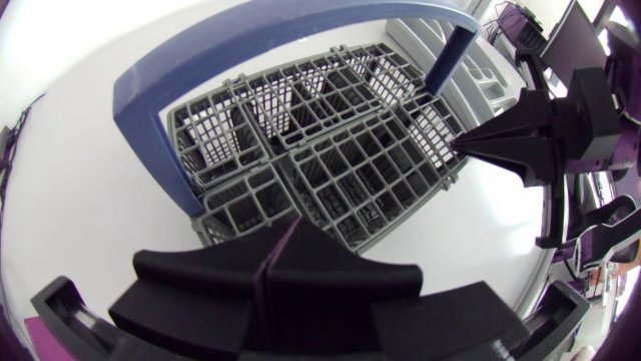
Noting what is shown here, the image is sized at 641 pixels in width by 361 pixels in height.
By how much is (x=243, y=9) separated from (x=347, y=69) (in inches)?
4.98

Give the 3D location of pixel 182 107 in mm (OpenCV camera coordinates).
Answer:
(-90, -39, 138)

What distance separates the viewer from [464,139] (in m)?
0.148

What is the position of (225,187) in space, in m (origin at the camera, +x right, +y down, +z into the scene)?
(-0.046, 0.013, 0.116)

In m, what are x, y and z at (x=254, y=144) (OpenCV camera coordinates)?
(-0.035, -0.012, 0.138)

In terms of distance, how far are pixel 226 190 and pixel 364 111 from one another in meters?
0.105

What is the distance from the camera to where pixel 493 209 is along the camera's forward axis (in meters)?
0.280

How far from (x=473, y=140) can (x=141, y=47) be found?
1.862ft

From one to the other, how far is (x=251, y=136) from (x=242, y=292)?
113mm

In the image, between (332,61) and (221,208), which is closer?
(221,208)

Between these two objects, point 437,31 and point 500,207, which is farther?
point 437,31

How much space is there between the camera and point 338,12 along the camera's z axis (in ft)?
0.182

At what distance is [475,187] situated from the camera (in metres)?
0.291

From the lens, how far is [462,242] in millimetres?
251

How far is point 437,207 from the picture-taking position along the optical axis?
0.268m

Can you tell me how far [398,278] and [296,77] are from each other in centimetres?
15.4

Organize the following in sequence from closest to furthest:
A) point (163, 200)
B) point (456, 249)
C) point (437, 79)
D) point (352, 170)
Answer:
1. point (352, 170)
2. point (437, 79)
3. point (163, 200)
4. point (456, 249)

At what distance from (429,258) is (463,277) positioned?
7.1cm

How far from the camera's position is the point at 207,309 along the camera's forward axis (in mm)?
36

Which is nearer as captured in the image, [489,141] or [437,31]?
[489,141]

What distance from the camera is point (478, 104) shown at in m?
0.348

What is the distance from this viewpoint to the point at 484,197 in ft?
0.939

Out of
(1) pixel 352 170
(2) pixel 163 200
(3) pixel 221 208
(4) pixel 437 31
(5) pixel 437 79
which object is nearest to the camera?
(3) pixel 221 208
